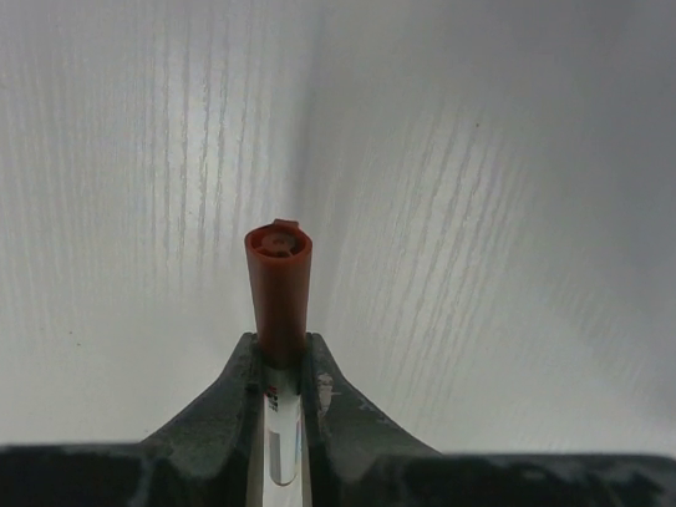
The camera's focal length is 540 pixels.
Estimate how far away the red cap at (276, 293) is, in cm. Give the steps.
Actual size ≈ 1.1 cm
Endpoints: (253, 293), (308, 293)
Size in the image = 308 − 253 = 55 px
Depth = focal length × actual size ÷ size in the image = 540 × 1.1 ÷ 55 = 10.8 cm
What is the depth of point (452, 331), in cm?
18.0
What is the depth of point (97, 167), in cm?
16.2
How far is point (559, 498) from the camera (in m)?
0.032
